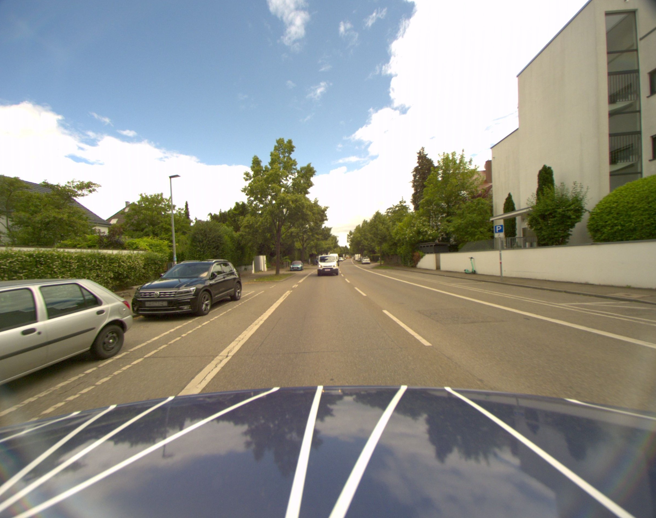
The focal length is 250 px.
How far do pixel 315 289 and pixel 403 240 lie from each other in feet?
65.2

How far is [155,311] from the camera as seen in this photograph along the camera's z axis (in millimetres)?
6214

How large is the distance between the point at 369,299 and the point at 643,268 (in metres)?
9.02

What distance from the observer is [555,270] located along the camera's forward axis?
11686 mm

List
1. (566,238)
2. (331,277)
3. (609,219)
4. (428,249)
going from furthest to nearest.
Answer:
(428,249) → (331,277) → (566,238) → (609,219)

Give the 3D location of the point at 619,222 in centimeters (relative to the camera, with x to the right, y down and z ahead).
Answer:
(1112, -140, 985)

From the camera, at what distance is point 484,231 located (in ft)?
76.2

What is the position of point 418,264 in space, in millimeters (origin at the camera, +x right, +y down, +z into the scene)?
(10329, 634, 28734)

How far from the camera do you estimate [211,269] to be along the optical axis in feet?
26.3

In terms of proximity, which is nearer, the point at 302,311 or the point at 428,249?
the point at 302,311

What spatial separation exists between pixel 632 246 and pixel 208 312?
1418 centimetres

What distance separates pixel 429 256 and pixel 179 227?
113ft

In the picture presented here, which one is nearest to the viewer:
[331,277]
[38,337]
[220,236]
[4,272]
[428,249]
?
[38,337]

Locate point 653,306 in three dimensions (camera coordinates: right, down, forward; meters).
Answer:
(9.08, 1.33, 7.21)

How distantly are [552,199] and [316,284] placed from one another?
42.1 ft

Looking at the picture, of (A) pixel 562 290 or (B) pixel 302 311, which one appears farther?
(A) pixel 562 290

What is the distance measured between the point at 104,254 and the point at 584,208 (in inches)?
884

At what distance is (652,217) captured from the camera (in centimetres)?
906

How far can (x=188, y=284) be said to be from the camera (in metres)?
7.10

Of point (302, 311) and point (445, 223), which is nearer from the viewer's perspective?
point (302, 311)

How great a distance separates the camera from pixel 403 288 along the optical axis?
13.1 metres

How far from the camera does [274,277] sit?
22.0m

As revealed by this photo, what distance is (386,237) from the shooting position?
116ft
